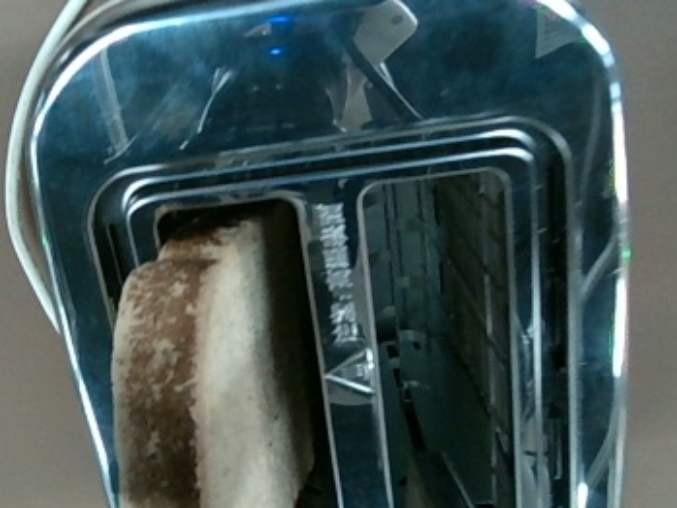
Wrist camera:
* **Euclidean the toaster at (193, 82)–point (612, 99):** 10cm
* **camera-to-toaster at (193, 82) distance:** 17cm
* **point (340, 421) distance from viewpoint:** 22cm
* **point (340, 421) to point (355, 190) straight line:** 7cm
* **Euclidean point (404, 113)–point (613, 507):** 14cm
